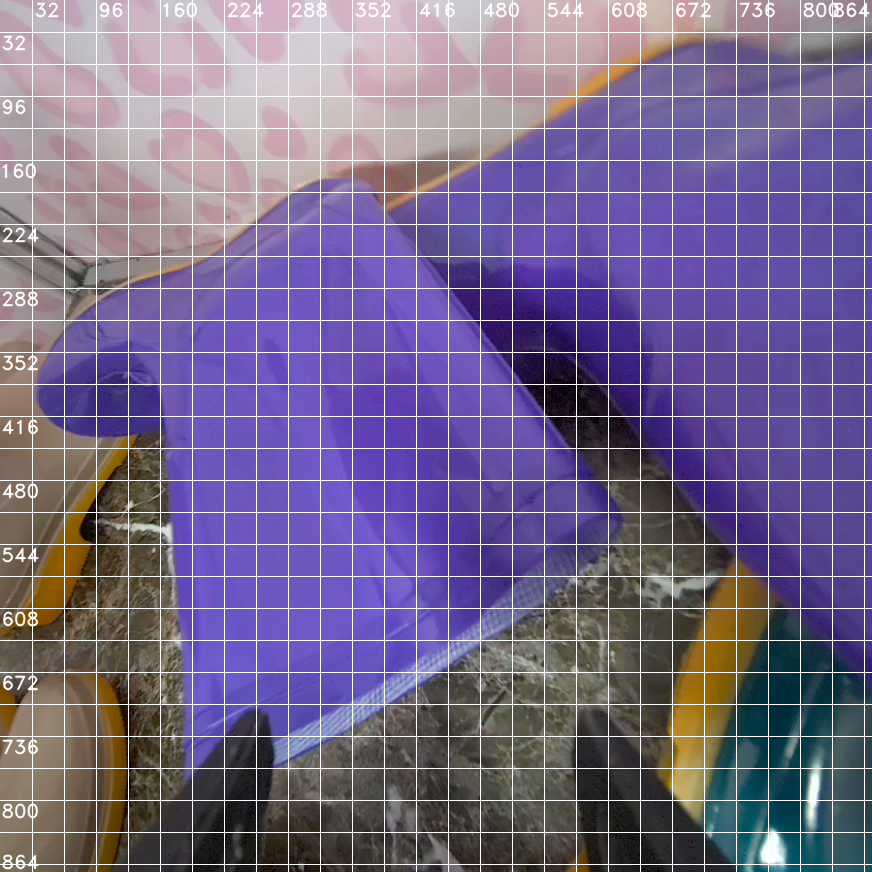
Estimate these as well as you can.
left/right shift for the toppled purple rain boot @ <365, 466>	left by 0.7 inches
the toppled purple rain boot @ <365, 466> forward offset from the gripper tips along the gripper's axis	3.4 inches
